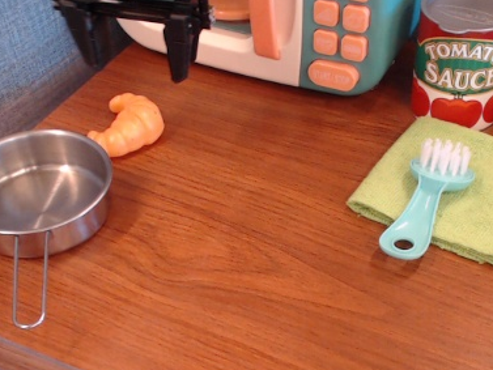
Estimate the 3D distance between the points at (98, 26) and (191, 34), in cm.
6.8
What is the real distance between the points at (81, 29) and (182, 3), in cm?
6.8
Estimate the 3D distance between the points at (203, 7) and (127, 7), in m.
0.05
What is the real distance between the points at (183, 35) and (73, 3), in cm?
6.9
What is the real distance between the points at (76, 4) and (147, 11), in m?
0.04
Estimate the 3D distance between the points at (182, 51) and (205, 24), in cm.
2.2
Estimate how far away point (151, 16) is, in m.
0.48
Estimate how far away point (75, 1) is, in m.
0.48
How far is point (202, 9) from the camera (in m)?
0.47
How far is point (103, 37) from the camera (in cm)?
51.8
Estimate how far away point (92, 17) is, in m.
0.49
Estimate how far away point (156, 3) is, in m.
0.48
